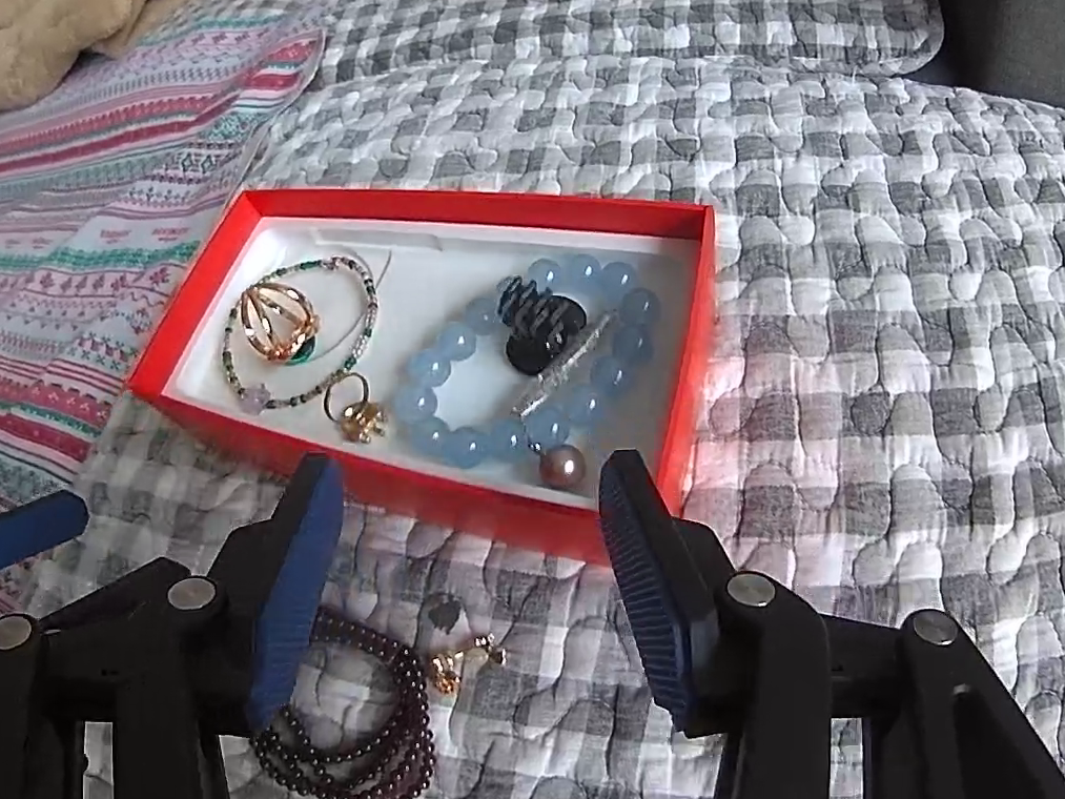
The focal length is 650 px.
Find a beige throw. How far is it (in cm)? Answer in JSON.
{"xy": [21, 4], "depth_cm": 74.1}
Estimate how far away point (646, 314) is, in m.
0.17
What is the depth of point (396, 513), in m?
0.21
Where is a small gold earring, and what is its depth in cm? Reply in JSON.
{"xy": [456, 664], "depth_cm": 17.2}
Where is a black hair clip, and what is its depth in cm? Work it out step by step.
Location: (536, 323)
Endpoints: (499, 299), (566, 350)
Apparent span = √((566 − 499)² + (350 − 299)²) = 84 px
Actual span ≈ 2.3 cm
Distance from the camera = focal length × actual span / apparent span = 650 × 2.3 / 84 = 17.8 cm
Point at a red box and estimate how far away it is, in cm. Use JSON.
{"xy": [178, 351], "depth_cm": 22.2}
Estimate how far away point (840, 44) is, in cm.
30.1
